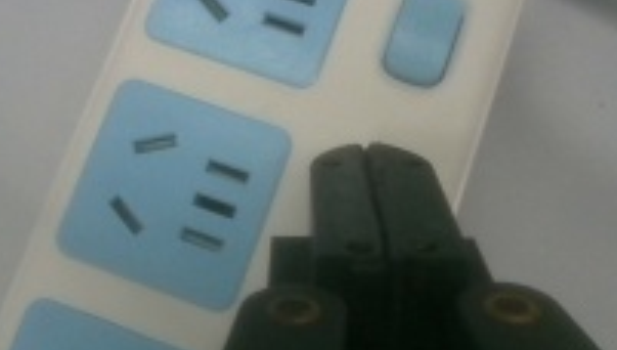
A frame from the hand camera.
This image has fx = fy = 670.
### The spot at pixel (369, 244) from the blue switch at (422, 35), distance?
It comes to 0.057 m.

### Is the spot at pixel (563, 185) further away from the camera than the spot at pixel (228, 19)? (Y/N)
Y.

### If you stretched a string from the spot at pixel (593, 115) straight to the spot at pixel (228, 19), how long would it be?
I'd say 0.085 m.

### How far away does the blue switch at (422, 35) sit from the point where this was shot?
Roughly 0.122 m from the viewpoint.

### When you look at this picture and think about how far things are from the camera, which would you say is nearer, the spot at pixel (124, 102) or the spot at pixel (593, 115)?
The spot at pixel (124, 102) sits closer.

### In this picture, how far from the camera is the spot at pixel (498, 62)?
Depth: 0.123 m.

### Depth estimate for the spot at pixel (554, 176), please.
Roughly 0.148 m from the viewpoint.

### The spot at pixel (369, 244) is how far from the camera?
0.078 m, roughly.

